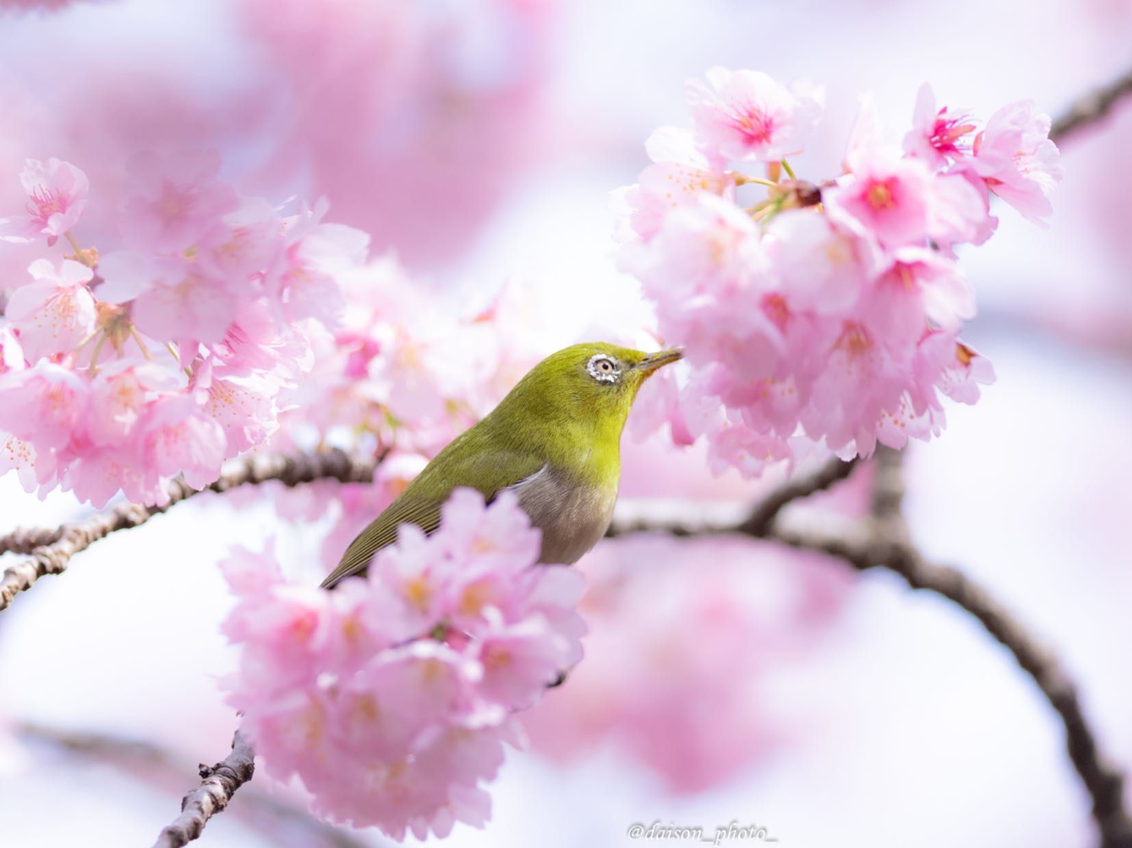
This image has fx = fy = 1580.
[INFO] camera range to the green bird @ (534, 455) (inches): 15
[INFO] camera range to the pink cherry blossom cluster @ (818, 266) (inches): 12
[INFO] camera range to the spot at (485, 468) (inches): 15
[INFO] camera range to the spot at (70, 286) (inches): 14
